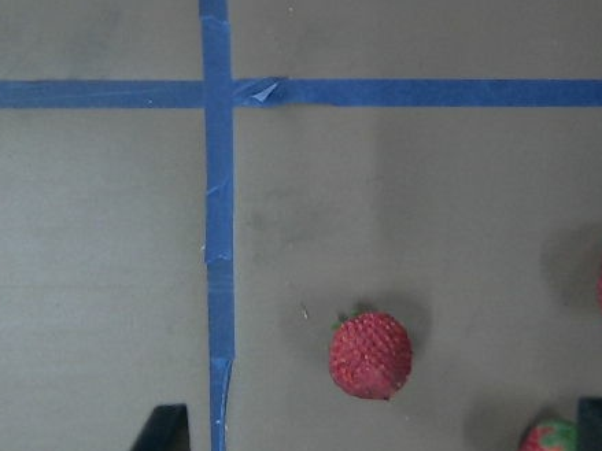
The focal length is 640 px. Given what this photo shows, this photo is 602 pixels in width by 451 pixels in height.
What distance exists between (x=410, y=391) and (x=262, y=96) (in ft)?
0.421

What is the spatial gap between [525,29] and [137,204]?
0.506 feet

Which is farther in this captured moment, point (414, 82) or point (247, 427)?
point (247, 427)

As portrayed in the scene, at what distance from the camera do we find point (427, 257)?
241 millimetres

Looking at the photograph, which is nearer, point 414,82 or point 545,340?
point 414,82

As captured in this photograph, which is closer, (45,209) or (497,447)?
(45,209)

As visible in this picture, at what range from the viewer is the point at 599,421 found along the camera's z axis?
0.133 meters

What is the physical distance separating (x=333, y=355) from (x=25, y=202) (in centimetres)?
12.5

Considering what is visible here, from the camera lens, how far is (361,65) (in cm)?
22.4

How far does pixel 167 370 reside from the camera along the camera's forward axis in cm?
25.2

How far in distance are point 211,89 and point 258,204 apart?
0.148 feet

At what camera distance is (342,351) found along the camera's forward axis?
22.6 centimetres

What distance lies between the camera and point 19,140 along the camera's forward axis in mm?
232

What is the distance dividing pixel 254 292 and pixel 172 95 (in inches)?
3.12

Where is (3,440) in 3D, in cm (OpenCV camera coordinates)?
(-11.6, 8.4, 26.0)

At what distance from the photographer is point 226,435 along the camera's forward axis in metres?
0.259

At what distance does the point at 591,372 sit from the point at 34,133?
0.231 metres

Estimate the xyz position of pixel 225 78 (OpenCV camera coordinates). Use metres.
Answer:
(-0.027, -0.052, 0.226)

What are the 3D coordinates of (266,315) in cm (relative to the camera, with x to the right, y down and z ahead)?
(-1.3, 3.4, 24.7)

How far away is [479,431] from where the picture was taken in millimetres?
258

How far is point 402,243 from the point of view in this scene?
0.787ft
